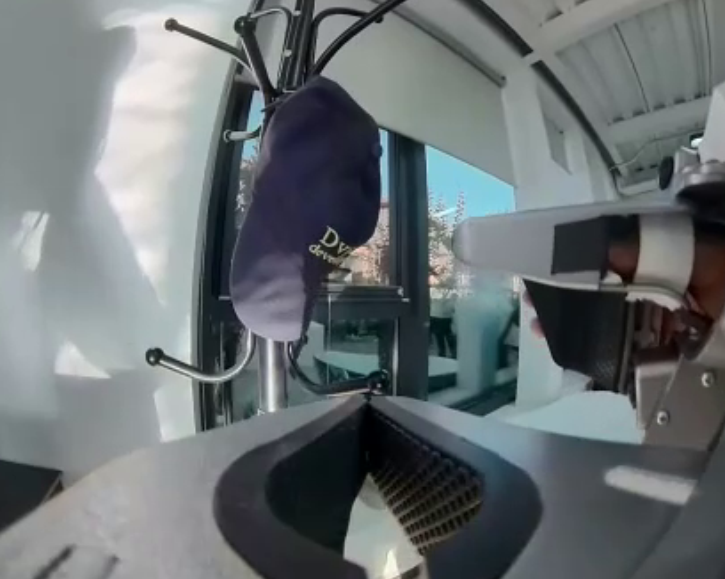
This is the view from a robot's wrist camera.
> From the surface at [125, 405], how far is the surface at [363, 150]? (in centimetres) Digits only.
58.2
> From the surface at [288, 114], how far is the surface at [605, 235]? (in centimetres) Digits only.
24.2
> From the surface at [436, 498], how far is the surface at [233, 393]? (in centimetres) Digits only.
96.6
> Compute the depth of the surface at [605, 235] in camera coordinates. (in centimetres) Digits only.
7.4
